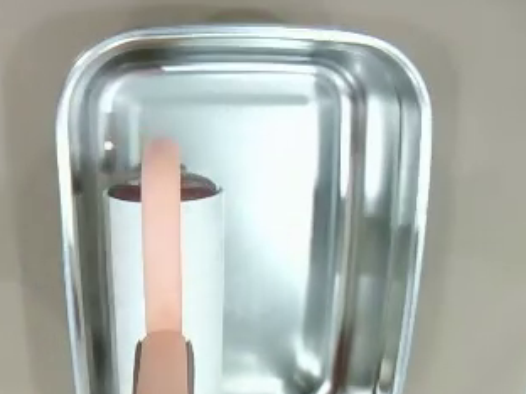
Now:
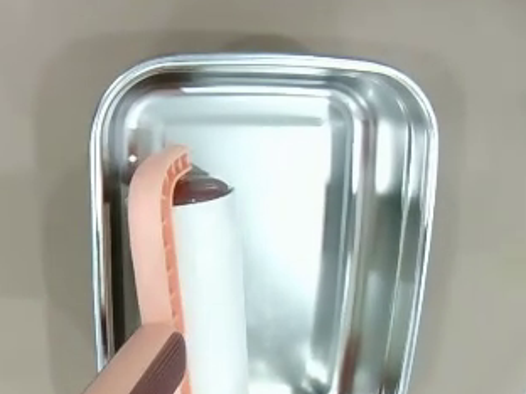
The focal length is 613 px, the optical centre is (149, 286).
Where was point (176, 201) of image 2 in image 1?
moved
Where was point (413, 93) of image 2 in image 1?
[404, 67]
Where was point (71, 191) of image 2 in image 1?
[45, 178]
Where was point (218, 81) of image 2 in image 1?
[198, 58]
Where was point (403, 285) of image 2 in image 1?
[397, 273]
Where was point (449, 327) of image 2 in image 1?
[447, 317]
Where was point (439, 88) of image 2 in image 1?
[432, 65]
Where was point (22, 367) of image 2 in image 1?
out of view
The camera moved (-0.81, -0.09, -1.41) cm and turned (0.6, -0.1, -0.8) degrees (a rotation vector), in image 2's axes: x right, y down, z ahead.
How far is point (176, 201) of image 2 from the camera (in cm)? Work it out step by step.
In image 1: it moved, so can't triangulate
Depth by eye ≈ 22.2 cm
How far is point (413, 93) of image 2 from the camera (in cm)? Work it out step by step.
In image 1: (404, 67)
Lens distortion: too large to triangulate
Depth by eye ≈ 19.7 cm
